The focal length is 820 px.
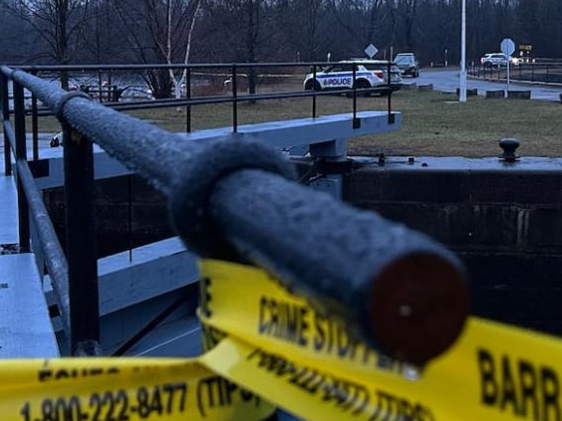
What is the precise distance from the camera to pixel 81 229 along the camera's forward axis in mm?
1717

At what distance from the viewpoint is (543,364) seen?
623 millimetres

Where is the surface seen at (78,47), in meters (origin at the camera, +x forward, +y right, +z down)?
(23.35, -5.79, -4.68)

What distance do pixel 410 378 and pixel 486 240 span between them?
29.2 feet

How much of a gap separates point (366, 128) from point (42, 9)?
13.5m

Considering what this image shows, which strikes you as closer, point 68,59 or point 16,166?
point 16,166

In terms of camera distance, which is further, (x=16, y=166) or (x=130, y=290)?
(x=130, y=290)

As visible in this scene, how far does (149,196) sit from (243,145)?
8.73 m

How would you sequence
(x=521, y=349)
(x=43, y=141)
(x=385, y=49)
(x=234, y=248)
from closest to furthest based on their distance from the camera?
1. (x=521, y=349)
2. (x=234, y=248)
3. (x=43, y=141)
4. (x=385, y=49)

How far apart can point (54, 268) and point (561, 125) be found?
15981 millimetres

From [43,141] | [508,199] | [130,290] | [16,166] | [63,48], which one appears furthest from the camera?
[63,48]

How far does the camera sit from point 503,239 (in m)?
9.22

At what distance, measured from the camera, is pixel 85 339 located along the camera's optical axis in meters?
1.73

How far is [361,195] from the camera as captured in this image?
9544mm

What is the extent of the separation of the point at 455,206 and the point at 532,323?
1570 mm

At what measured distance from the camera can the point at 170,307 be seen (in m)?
7.55

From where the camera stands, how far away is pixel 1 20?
26.9 m

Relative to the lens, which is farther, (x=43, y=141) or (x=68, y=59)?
(x=68, y=59)

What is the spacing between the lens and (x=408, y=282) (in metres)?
0.54

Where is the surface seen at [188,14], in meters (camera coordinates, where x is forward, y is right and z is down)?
(22.13, -2.52, -5.37)

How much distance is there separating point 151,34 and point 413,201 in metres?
14.1

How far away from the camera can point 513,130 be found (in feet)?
52.8

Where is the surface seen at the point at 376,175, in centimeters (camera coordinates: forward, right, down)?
(946, 110, -41)
